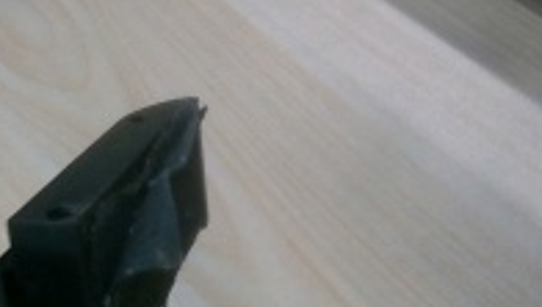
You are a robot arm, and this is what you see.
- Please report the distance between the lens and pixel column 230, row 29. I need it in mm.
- I'd estimate 182 mm.
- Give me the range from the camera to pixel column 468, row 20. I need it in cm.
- It's about 15.6 cm away.
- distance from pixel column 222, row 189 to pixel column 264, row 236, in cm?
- About 1.8 cm, straight-line.
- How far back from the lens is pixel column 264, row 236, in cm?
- 15.4 cm.
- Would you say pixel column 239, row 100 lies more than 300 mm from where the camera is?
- No.
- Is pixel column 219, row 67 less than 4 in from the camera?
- No.
